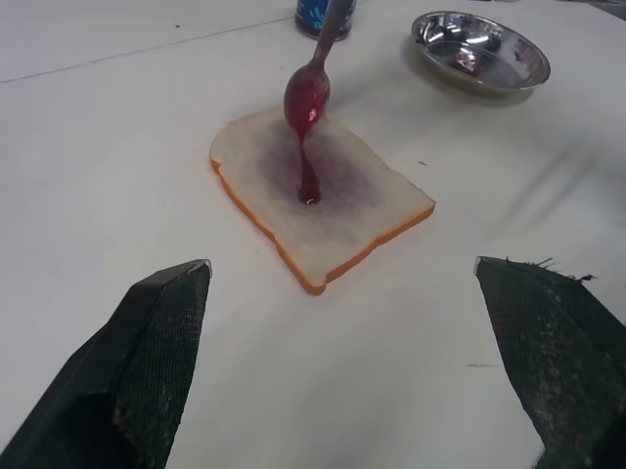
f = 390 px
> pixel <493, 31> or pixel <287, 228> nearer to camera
Closer: pixel <287, 228>
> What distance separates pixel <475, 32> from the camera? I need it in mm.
411 mm or so.
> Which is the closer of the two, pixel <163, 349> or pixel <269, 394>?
Pixel <163, 349> is closer.
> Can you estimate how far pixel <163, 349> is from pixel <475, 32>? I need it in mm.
It's about 465 mm.
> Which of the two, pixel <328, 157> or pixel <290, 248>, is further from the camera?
Pixel <328, 157>, it's more distant.
